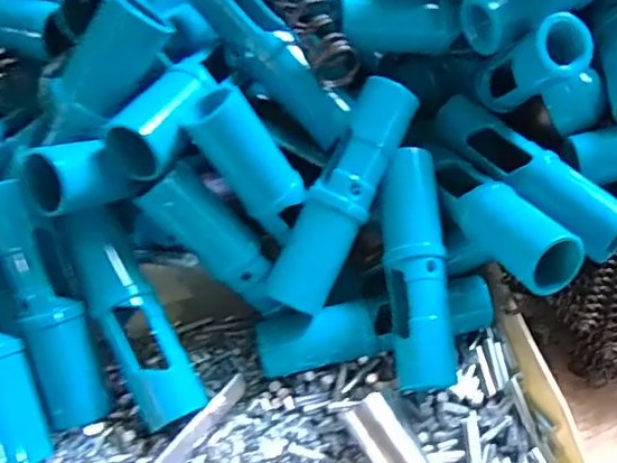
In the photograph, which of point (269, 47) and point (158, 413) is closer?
point (158, 413)

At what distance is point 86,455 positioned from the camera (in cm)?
31.2

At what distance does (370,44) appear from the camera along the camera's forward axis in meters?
0.33

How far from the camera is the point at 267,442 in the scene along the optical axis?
0.30 metres

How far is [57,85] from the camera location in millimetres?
317

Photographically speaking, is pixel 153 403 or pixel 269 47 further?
pixel 269 47

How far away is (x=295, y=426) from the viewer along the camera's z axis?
31.2 cm

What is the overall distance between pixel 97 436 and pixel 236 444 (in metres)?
0.07

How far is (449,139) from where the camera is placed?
34.8 cm

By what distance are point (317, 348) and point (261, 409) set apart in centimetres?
4.2

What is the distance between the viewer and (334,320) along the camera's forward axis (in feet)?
1.04

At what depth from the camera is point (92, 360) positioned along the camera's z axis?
1.057ft

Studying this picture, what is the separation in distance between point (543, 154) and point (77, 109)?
22.9 cm

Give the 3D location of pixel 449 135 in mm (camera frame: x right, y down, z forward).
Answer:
(79, -53, 349)

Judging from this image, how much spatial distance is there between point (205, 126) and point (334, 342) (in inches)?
4.74

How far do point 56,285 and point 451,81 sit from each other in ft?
0.79

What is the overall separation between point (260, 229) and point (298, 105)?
0.229 feet

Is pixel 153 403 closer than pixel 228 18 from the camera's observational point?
Yes

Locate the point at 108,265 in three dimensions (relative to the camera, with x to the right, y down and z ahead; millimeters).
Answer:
(-97, 17, 323)

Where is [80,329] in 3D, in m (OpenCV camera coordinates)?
(-0.110, 0.048, 0.320)

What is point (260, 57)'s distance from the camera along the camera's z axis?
34.4 centimetres
